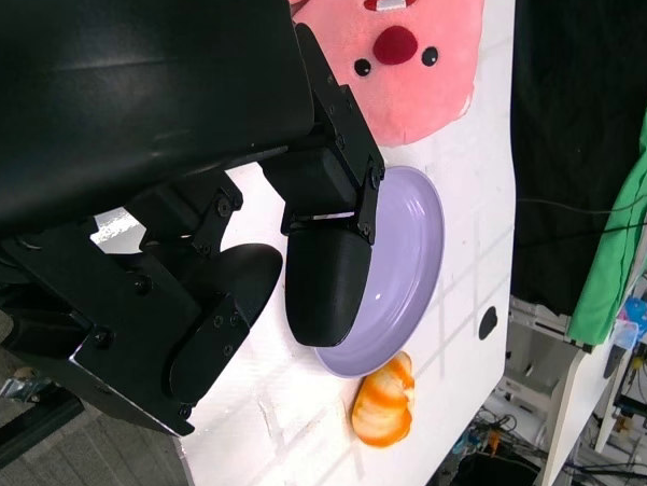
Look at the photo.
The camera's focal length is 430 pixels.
(1) How far is the surface at (465, 403) from me, looking through this camera in centimeters? No need to be exact. Tell me briefly.
Solution: 73 centimeters from the camera.
(2) I need to know which of the surface at (484, 59) and the surface at (284, 372) is farther from the camera. Tell me briefly.
Solution: Looks like the surface at (484, 59).
(3) What's the distance from my viewpoint to the surface at (291, 380) in centimeters? No need to be exact. Tell me briefly.
Solution: Approximately 38 centimeters.
(4) Which is nearest the camera out of the surface at (606, 418) and the surface at (440, 321)? Tell me briefly.
Solution: The nearer one is the surface at (440, 321).
(5) How far away from the viewer does the surface at (197, 468) sit in centimeters? No need to be exact. Tell me briefly.
Solution: Approximately 32 centimeters.
(6) Estimate the true distance between the surface at (484, 59) and the surface at (284, 372). [centimeters] No need to be exact. Tell me briefly.
Solution: Approximately 40 centimeters.
